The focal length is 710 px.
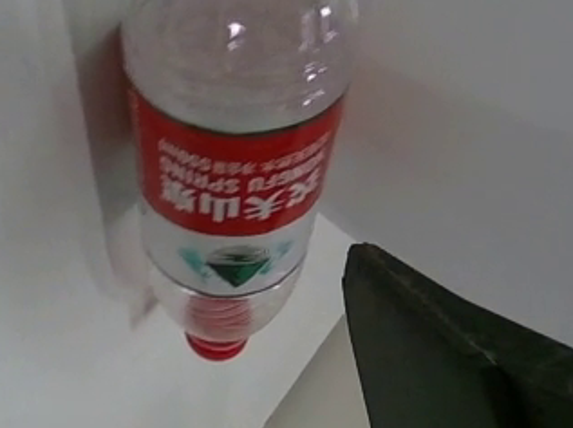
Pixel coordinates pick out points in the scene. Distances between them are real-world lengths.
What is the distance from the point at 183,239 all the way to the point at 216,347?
113mm

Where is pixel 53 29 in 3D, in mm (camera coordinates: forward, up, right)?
(172, 47, -59)

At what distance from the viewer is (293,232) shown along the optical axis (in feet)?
0.769

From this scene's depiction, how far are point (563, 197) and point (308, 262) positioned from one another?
0.426 m

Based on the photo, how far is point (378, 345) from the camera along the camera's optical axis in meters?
0.129

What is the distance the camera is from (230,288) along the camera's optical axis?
0.816 ft

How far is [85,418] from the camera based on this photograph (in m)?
0.354

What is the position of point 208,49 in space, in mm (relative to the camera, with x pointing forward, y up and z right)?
(170, 40, -19)

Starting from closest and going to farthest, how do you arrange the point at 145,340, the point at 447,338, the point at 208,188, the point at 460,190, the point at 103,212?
the point at 447,338, the point at 208,188, the point at 460,190, the point at 103,212, the point at 145,340

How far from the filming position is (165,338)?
1.291 feet

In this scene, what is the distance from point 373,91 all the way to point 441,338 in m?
0.144

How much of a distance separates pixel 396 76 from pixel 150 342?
0.699 feet

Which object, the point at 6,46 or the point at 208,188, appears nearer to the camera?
the point at 6,46

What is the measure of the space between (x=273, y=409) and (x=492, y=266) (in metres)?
0.787

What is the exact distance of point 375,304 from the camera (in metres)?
0.131

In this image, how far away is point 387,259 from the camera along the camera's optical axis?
13.6 centimetres

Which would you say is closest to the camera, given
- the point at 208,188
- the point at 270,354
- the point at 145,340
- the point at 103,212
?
the point at 208,188

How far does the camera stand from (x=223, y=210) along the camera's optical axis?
0.686ft

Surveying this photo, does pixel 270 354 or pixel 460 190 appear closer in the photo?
pixel 460 190

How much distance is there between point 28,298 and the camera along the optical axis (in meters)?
0.236

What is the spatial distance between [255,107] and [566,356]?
0.103 metres

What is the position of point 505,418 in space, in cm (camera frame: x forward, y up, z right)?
(8.3, -2.2, 2.3)
